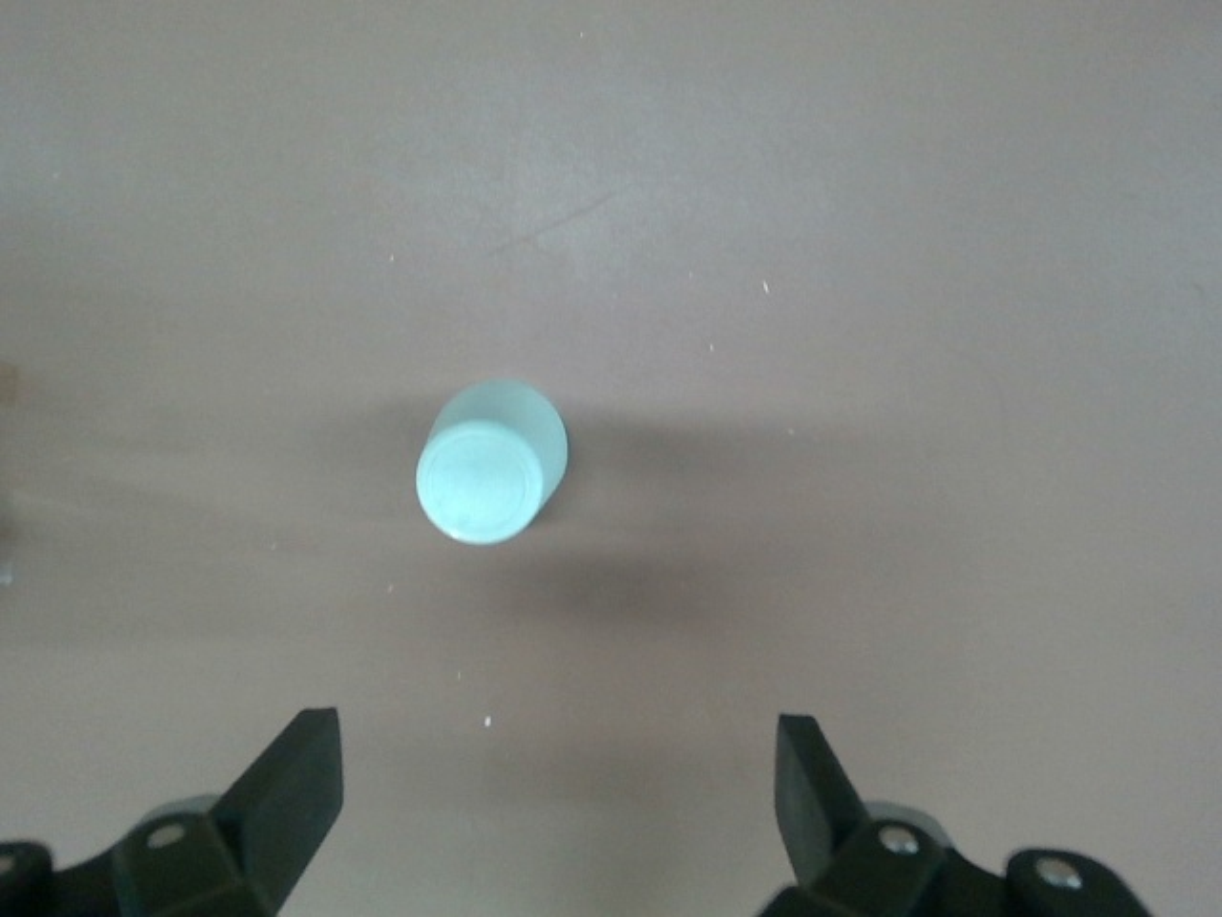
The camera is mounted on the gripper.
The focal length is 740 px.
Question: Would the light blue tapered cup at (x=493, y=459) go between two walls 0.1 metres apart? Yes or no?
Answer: Yes

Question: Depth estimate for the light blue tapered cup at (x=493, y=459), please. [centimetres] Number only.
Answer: 32.4

